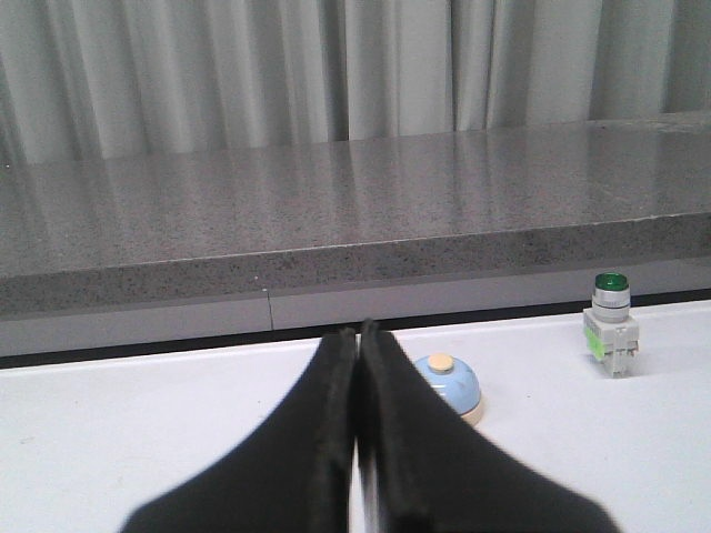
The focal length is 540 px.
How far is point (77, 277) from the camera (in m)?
0.506
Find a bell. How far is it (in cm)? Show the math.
Location: (452, 386)
Endpoints: (429, 355), (479, 405)
Apparent size = √((479 - 429)² + (405 - 355)²) = 71 px
Physical size ≈ 5.1 cm
Depth = focal length · physical size / apparent size = 540 · 5.1 / 71 = 38.8 cm
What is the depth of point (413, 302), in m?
0.550
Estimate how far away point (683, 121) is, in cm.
100.6
